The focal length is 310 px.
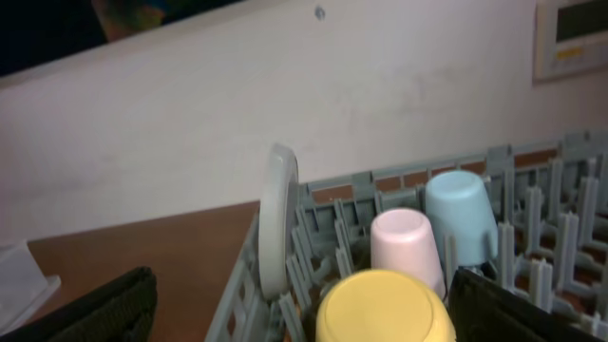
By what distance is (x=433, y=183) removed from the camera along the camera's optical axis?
341 mm

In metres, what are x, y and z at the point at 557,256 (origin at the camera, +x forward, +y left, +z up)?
(0.300, -0.251, -0.085)

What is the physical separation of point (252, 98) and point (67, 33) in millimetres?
385

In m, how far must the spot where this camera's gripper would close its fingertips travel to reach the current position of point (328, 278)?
0.33

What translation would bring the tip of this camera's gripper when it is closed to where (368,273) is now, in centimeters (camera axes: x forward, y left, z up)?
(17.5, -5.9, -5.6)

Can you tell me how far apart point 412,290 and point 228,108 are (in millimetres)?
500

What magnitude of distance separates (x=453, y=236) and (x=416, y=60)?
36.9cm

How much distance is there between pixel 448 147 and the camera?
23.94 inches

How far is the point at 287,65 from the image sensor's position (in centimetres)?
57.9

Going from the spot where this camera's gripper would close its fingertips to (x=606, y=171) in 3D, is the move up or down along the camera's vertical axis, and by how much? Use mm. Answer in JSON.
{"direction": "up", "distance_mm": 33}

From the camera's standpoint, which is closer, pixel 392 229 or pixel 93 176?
pixel 392 229

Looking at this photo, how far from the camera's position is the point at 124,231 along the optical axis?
721 mm

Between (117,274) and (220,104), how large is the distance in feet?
1.22

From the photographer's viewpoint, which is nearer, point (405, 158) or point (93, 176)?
point (405, 158)

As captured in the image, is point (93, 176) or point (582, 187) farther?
point (93, 176)

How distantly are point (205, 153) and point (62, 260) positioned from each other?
0.39 meters

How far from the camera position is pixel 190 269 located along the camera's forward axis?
0.52m

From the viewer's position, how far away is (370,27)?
53.9 cm

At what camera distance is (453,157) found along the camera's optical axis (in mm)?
427

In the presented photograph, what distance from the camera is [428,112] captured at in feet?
1.92

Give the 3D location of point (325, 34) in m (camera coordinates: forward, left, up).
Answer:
(0.552, -0.043, 0.243)

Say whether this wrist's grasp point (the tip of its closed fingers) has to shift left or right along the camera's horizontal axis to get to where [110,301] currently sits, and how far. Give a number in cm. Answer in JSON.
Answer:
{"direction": "left", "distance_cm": 4.5}

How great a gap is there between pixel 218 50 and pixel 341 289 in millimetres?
497

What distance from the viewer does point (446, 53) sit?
54.2cm

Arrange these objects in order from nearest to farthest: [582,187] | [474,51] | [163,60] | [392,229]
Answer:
1. [392,229]
2. [582,187]
3. [474,51]
4. [163,60]

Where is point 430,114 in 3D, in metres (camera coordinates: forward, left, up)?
(0.587, -0.247, 0.106)

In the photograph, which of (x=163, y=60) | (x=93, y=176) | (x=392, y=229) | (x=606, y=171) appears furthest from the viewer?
(x=93, y=176)
